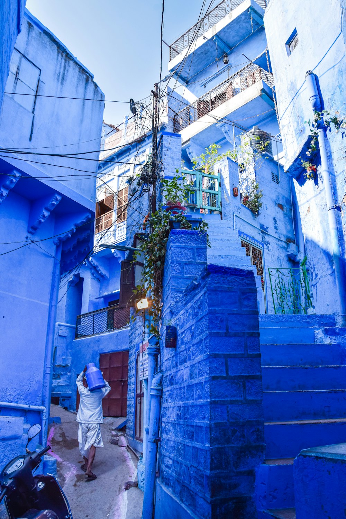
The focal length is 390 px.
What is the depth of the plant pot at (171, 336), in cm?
387.1
